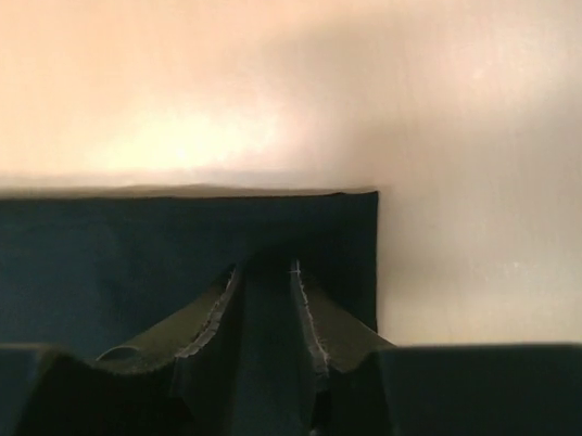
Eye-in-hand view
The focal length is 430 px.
(1) For this photo, is point 230,98 or point 60,270 closer to the camera?
Solution: point 230,98
(2) For this photo, is point 154,171 or point 479,80 closer to the camera?
Solution: point 479,80
(3) For this photo, is point 99,303 or point 481,295 closer to the camera?
Solution: point 481,295
(4) Measure how far point 479,80 and point 99,303 are from each other. [millimeters]
Solution: 160
(5) Camera distance of point 333,292? [millimeters]
Solution: 152
